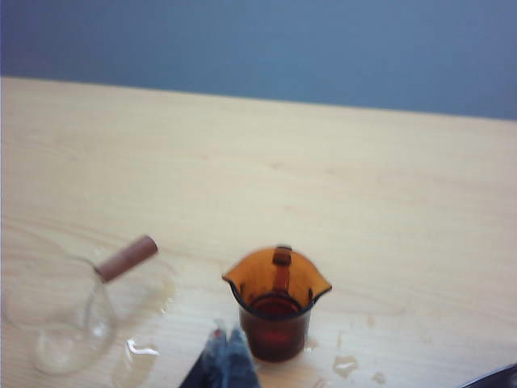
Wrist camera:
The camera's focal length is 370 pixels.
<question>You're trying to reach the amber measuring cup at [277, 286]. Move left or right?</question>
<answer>Right</answer>
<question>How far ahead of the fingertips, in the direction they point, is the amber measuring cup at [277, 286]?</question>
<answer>14.2 cm</answer>
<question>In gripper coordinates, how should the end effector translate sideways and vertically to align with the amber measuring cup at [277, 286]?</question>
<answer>Right by 1.7 cm, down by 12.8 cm</answer>
